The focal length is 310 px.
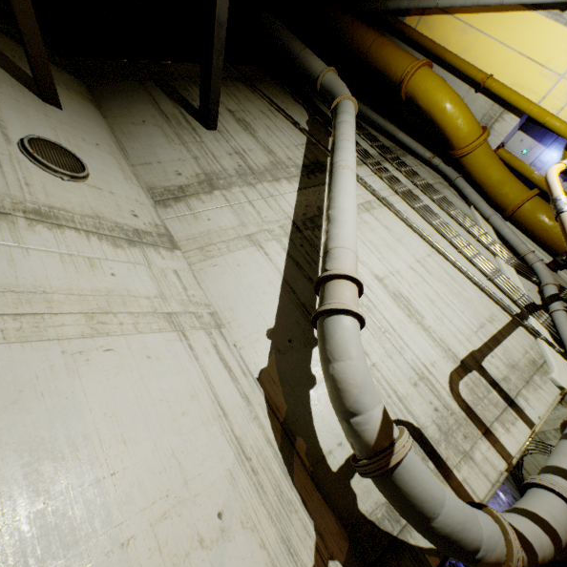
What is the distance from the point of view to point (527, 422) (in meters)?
4.84

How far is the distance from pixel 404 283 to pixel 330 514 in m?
4.08

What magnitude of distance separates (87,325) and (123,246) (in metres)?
1.49

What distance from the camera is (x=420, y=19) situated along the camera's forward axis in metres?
8.56

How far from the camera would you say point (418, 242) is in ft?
22.7

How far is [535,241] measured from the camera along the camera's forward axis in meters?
8.41

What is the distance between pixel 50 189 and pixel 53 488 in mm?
3440

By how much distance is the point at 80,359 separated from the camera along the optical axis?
2.59 m

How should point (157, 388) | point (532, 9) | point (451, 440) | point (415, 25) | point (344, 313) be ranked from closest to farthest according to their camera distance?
point (157, 388) → point (344, 313) → point (451, 440) → point (532, 9) → point (415, 25)

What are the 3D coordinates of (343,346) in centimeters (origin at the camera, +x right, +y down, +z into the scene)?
(64, 68, 329)

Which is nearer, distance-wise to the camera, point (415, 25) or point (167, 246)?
point (167, 246)

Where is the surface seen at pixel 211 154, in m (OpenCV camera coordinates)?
(-1.61, -2.89, 6.81)

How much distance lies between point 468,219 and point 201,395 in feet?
25.5

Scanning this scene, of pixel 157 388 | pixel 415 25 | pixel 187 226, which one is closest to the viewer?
pixel 157 388

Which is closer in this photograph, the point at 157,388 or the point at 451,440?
the point at 157,388

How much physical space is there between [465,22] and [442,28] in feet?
1.93

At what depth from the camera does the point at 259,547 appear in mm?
2565

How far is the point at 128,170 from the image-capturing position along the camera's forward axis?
18.6 ft

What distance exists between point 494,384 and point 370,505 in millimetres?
3080

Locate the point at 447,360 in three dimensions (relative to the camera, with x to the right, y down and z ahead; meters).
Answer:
(2.74, 1.29, 5.15)

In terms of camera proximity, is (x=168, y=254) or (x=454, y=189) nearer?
(x=168, y=254)

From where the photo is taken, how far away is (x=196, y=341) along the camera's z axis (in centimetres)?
377

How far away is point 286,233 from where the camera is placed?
5.94 meters
